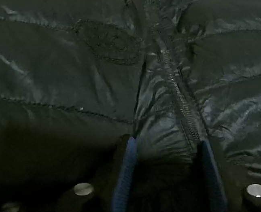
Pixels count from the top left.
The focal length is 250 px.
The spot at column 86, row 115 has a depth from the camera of 112 mm.
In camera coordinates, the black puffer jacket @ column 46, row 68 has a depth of 112 mm.
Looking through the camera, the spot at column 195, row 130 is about 123 mm away.
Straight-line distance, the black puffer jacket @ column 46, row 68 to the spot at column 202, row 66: 89 mm.
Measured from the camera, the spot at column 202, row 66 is 144 mm away.
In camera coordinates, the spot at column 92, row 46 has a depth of 130 mm.
